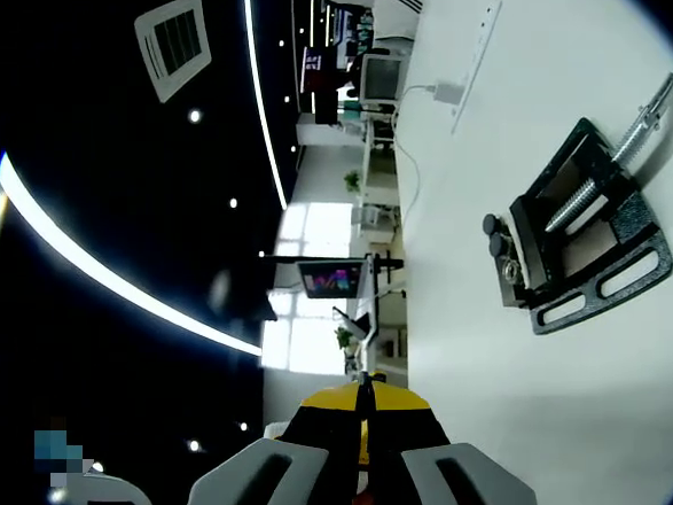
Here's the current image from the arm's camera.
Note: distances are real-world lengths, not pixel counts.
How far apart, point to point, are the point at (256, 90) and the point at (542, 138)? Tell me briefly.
~409.4 cm
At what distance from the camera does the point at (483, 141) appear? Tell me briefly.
About 28.3 cm from the camera.
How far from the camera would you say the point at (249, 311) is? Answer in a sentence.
It's roughly 108.6 cm from the lens.
